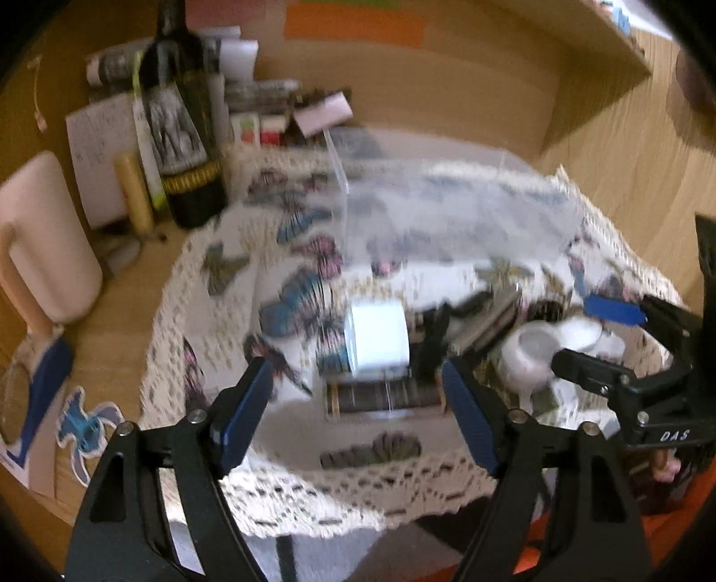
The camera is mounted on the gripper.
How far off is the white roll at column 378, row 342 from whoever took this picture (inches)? 5.6 in
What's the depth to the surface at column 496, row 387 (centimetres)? 15.5 cm
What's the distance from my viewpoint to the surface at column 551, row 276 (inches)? 9.7 in
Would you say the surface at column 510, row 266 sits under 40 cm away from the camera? yes
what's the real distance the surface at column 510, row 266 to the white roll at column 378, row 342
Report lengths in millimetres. 183 mm
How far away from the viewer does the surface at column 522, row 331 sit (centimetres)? 15.2 cm
